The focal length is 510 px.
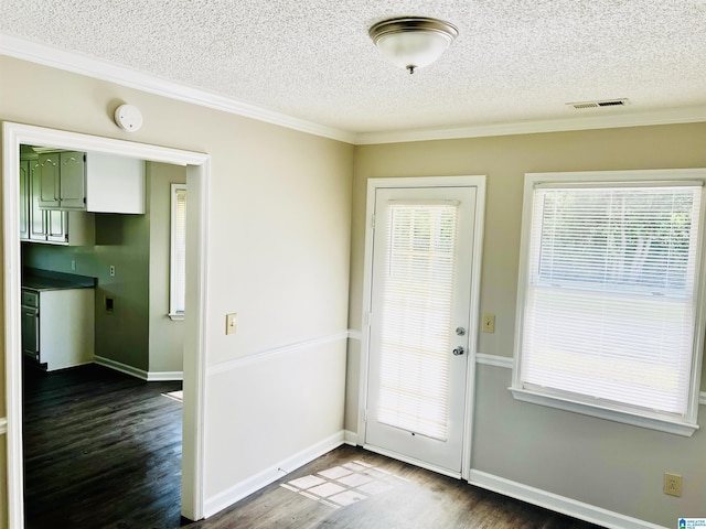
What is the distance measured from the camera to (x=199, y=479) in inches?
118

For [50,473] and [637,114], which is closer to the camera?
[637,114]

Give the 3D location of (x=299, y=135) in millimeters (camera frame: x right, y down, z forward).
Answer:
(-364, -882, 3502)

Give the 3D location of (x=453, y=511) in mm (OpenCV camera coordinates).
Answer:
(625, 1534, 3188)

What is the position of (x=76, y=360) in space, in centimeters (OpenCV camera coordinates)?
(-309, 108, 576)

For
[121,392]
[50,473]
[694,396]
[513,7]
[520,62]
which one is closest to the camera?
[513,7]

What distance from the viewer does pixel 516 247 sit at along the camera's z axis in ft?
10.9

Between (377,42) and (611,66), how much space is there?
3.38 ft

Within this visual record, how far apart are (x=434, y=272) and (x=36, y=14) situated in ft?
8.75

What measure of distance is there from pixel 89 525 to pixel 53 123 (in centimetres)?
219

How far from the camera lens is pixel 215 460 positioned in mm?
3088

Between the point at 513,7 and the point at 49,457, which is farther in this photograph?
the point at 49,457

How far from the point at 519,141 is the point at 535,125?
14 cm

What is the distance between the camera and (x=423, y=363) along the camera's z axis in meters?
3.73

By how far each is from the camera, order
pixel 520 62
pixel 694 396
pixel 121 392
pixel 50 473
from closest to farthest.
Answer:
pixel 520 62, pixel 694 396, pixel 50 473, pixel 121 392

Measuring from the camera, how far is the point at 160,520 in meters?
2.96

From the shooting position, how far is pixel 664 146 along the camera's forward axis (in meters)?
2.85

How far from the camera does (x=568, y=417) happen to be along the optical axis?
317 cm

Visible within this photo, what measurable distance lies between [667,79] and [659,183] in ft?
2.40

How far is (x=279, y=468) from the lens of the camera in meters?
3.56

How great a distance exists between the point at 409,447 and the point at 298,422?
852 millimetres

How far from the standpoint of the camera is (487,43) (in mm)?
1896

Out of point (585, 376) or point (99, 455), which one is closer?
point (585, 376)
